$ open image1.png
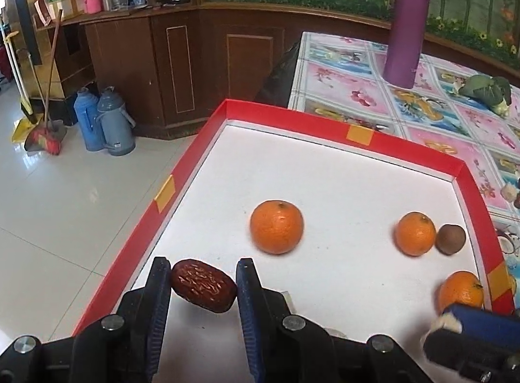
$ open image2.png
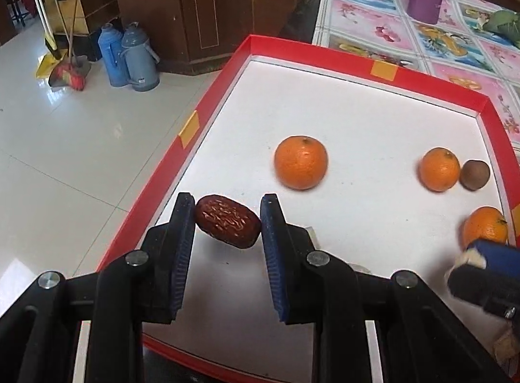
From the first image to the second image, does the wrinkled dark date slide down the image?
No.

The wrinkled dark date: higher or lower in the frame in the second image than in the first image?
Higher.

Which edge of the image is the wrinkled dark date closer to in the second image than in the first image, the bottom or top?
Top.

